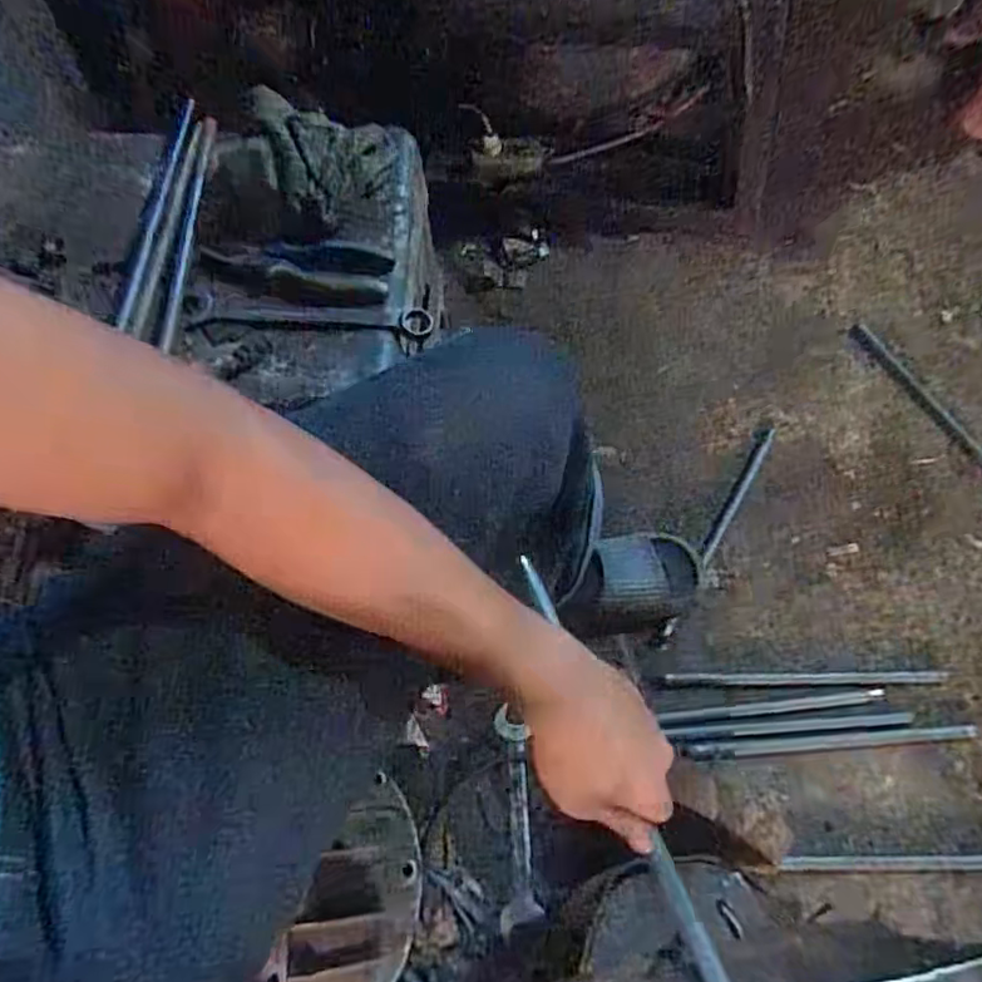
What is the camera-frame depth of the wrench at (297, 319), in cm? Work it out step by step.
Edges: (199, 314), (438, 325)
Real span across the line of sight ≈ 20.4 cm
Span in the image = sqrt((438 - 199)^2 + (325 - 314)^2) = 239 px
Focal length ≈ 700 px
Distance from the camera = focal length * real span / span in the image = 700 * 20.4 / 239 = 59.7 cm
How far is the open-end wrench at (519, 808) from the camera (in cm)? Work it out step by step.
Edges: (507, 705), (513, 932)
Real span across the line of sight ≈ 25.3 cm
Span in the image = sqrt((513 - 507)^2 + (932 - 705)^2) = 227 px
Distance from the camera = focal length * real span / span in the image = 700 * 25.3 / 227 = 78.0 cm
